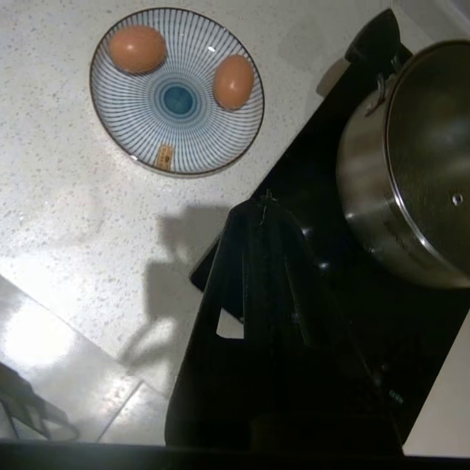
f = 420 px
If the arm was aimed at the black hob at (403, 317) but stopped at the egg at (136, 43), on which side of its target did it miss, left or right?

Left

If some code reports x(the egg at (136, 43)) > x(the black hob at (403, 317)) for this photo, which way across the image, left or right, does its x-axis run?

Left

